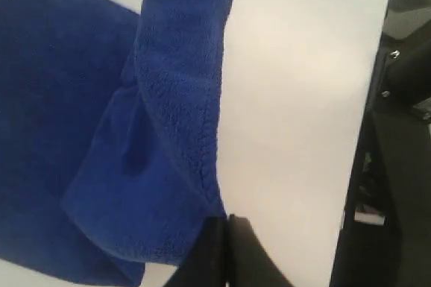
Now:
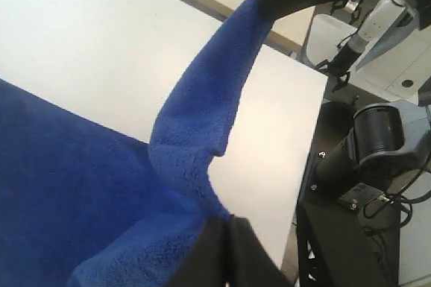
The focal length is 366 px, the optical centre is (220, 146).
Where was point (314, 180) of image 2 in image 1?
[385, 85]
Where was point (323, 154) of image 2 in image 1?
[396, 54]
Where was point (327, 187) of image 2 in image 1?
[402, 94]
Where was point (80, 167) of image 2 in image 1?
[118, 64]
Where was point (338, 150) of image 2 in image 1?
[427, 49]
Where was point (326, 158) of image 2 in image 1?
[403, 60]
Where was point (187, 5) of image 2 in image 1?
out of view
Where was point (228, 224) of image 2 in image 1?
on the gripper
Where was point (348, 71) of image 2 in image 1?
out of view
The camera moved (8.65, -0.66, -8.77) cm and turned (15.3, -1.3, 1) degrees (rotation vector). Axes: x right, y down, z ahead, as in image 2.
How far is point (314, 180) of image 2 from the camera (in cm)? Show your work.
Match in image 1: (385, 85)
Lens distortion: small
With the camera's turn undone = (385, 85) rotated by (-15.3, 1.3, -1) degrees = (393, 180)
Disparity in x = 393 − 314 = 79 px
Pixels from centre = 393 − 220 = 173 px
Depth = (focal length × move right − pixels from centre × move ahead) ÷ disparity = (366 × 8.65 − 173 × (-8.77)) ÷ 79 = (3165.9 − (-1517.21)) ÷ 79 = 4683.11 ÷ 79 = 59.3 cm
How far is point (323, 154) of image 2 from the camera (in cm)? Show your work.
Match in image 1: (396, 54)
Lens distortion: small
With the camera's turn undone = (396, 54) rotated by (-15.3, 1.3, -1) degrees = (400, 150)
Disparity in x = 400 − 323 = 77 px
Pixels from centre = 400 − 220 = 180 px
Depth = (focal length × move right − pixels from centre × move ahead) ÷ disparity = (366 × 8.65 − 180 × (-8.77)) ÷ 77 = (3165.9 − (-1578.6)) ÷ 77 = 4744.5 ÷ 77 = 61.6 cm
